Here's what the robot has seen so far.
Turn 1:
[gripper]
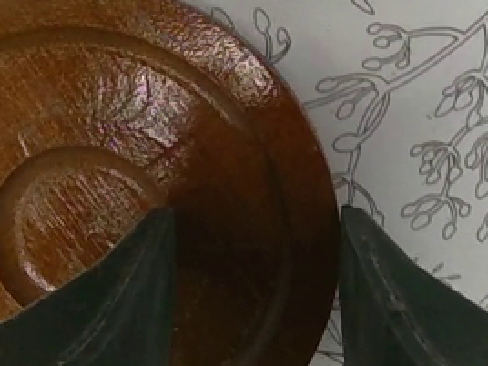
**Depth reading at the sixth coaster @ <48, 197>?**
6.1 in

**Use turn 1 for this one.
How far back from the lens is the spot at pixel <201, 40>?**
5.6 in

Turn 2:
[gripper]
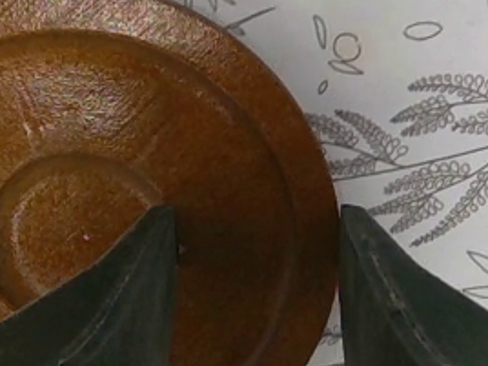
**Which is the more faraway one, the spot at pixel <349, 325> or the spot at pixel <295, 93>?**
The spot at pixel <295, 93>

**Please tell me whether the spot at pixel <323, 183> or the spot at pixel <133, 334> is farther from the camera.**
The spot at pixel <323, 183>

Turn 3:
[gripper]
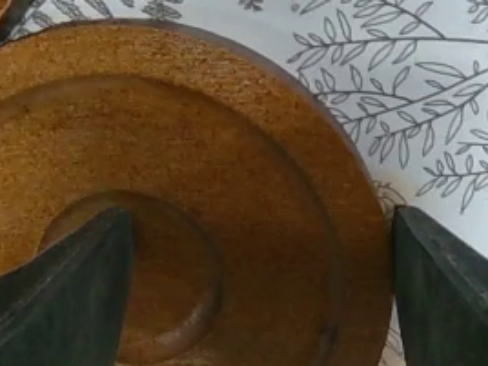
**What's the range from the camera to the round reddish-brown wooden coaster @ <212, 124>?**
5.5 in

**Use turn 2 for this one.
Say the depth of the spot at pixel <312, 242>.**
5.9 in

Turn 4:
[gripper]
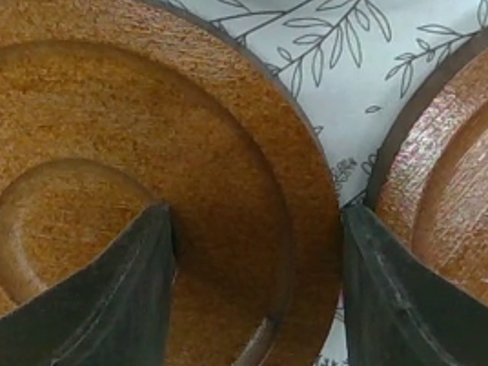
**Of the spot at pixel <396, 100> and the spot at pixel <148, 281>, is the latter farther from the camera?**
No

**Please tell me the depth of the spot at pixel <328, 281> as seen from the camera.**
5.9 in

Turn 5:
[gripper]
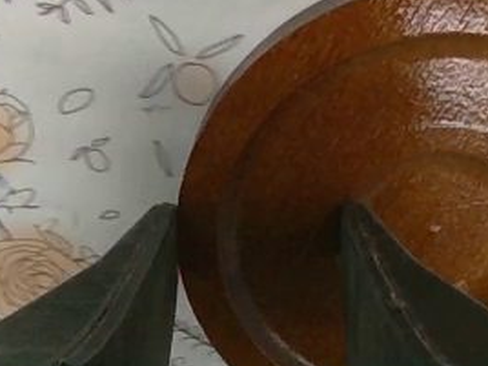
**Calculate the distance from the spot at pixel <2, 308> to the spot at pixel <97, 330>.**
3.9 in

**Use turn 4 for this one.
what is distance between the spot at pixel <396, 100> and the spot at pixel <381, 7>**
0.8 in

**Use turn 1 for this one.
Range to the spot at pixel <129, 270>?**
4.2 in

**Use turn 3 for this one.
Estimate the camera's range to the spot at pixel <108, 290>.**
5.1 in

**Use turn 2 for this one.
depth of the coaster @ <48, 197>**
5.9 in

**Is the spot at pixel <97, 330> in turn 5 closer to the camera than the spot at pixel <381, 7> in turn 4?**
Yes

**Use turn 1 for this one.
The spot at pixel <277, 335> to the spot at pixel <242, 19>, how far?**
2.7 in

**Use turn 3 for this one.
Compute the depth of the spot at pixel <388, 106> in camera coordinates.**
5.7 in

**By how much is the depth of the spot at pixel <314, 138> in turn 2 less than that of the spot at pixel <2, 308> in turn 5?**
1.2 in

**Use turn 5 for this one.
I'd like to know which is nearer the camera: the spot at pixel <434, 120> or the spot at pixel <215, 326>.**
The spot at pixel <434, 120>

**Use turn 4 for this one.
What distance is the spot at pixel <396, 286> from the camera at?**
3.9 in

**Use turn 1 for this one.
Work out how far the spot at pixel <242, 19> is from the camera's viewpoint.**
6.0 in

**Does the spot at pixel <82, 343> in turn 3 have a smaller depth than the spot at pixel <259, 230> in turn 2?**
Yes

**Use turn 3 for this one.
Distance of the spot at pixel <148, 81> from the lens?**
5.4 in

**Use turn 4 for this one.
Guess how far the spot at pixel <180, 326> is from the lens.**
6.2 in

